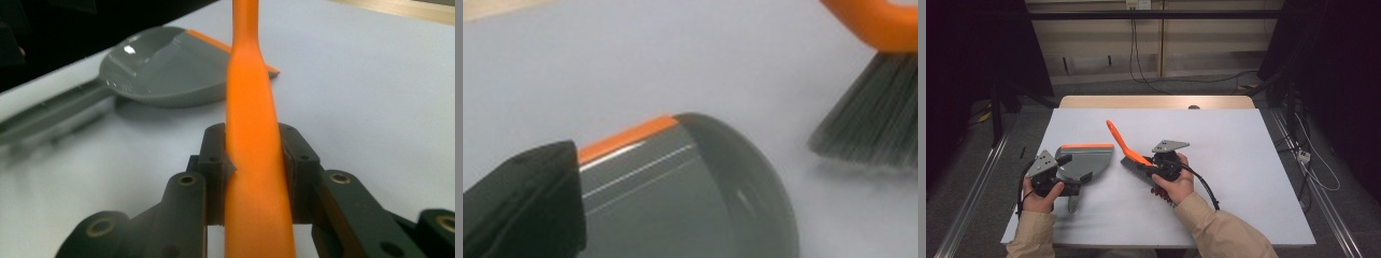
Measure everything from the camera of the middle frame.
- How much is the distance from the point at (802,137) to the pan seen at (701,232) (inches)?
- approximately 3.3 inches
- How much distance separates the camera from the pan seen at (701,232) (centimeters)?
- approximately 21.3 centimeters
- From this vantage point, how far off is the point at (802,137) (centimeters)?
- approximately 26.2 centimeters
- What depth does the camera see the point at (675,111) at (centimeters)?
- approximately 28.2 centimeters
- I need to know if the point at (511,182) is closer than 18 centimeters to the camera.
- yep
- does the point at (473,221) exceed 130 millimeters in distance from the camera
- nope
